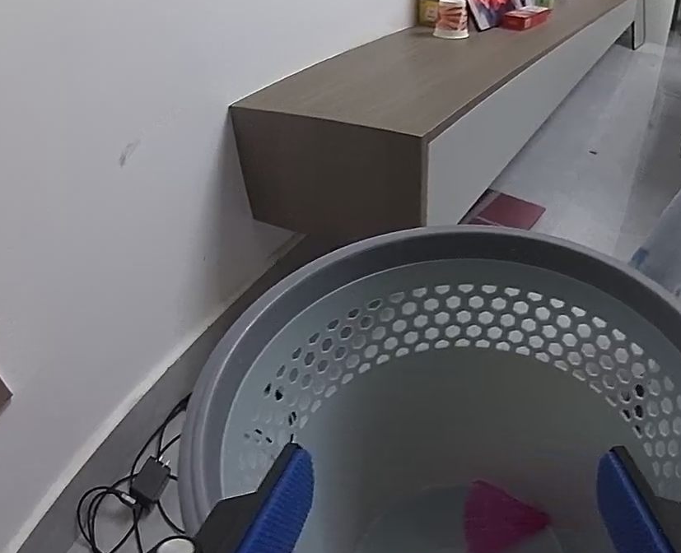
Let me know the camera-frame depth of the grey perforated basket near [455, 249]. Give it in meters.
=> 0.296 meters
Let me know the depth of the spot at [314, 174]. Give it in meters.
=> 0.699 meters
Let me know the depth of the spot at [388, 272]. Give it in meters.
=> 0.299 meters
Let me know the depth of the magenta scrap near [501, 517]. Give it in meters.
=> 0.376 meters
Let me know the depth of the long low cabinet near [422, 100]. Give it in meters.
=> 0.665 meters
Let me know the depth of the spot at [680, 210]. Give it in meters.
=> 0.511 meters
